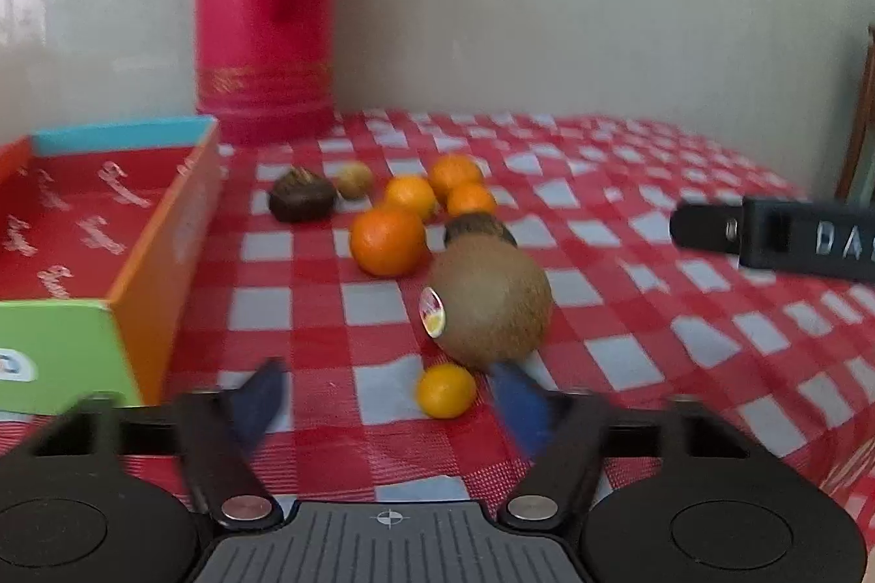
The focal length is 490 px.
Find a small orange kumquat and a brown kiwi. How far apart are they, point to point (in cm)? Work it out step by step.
Small orange kumquat: pixel (446, 390), depth ≈ 17.3 cm
Brown kiwi: pixel (488, 304), depth ≈ 18.6 cm
Difference in the image plane ≈ 3.5 cm
Depth difference = 18.6 − 17.3 = 1.3 cm
Distance = √(difference in the image plane² + depth difference²) = √(3.5² + 1.3²) = 3.7 cm
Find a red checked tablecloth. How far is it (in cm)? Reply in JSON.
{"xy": [619, 320], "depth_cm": 23.3}
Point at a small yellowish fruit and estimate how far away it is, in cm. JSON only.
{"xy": [355, 180], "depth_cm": 34.1}
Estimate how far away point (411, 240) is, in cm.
25.2
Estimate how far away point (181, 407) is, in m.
0.090
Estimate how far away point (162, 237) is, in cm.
18.6
